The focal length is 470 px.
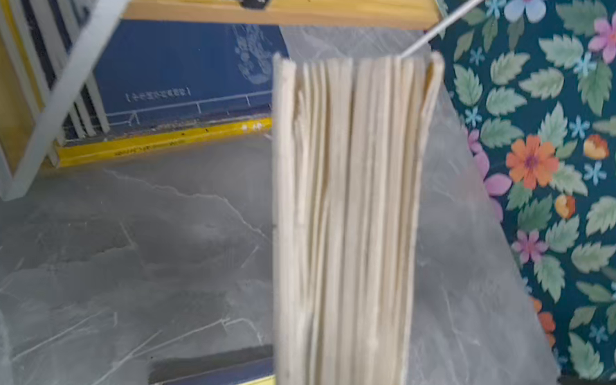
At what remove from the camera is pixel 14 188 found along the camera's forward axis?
0.308 m

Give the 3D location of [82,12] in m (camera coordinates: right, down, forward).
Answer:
(-0.084, -0.063, 0.178)

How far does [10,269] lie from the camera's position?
1.028 feet

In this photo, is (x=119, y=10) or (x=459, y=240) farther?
(x=459, y=240)

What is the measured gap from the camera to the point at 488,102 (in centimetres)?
84.9

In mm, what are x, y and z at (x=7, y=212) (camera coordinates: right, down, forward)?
(-202, 13, 324)

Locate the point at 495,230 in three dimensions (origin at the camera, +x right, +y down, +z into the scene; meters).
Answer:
(0.320, 0.061, 0.774)

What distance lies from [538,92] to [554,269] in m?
0.294

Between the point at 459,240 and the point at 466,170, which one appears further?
the point at 466,170

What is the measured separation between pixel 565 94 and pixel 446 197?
0.275 m

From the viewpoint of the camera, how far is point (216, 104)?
0.353 meters

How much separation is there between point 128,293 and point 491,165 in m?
0.709

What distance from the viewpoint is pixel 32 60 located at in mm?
309

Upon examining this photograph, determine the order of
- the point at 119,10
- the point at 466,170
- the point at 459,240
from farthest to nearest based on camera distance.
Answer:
1. the point at 466,170
2. the point at 459,240
3. the point at 119,10

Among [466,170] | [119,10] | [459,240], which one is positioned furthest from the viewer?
[466,170]

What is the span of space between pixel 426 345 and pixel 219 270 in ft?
0.934

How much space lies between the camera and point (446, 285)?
629 mm

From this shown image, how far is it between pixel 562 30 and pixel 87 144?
2.433 feet

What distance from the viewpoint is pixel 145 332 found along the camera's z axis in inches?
13.99

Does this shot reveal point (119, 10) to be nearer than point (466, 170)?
Yes

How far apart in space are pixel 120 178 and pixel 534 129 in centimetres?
69.7

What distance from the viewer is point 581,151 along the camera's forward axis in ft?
2.471

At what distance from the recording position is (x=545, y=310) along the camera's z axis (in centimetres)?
83.0
